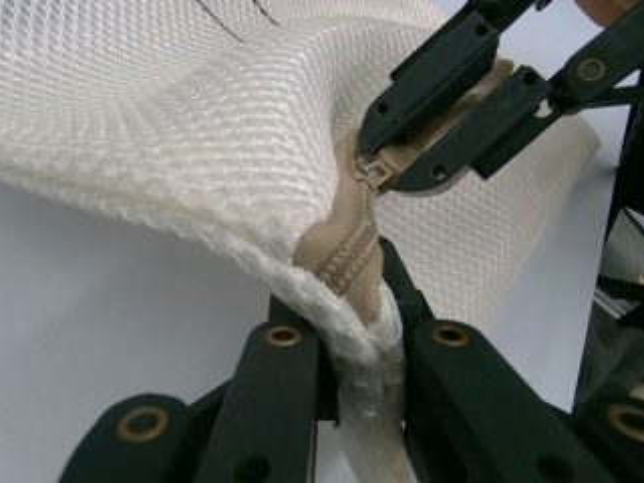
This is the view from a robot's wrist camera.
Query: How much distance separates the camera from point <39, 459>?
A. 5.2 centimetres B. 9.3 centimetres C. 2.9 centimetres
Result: B. 9.3 centimetres
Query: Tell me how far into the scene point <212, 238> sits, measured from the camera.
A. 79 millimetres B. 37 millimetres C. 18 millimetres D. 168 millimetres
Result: A. 79 millimetres
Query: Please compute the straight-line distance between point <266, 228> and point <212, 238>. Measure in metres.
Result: 0.010 metres
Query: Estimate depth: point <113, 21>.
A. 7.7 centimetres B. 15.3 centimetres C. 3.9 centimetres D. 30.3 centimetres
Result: B. 15.3 centimetres
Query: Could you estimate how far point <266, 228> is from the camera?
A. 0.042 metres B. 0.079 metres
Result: B. 0.079 metres
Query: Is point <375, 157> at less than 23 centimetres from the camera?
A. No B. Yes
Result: B. Yes
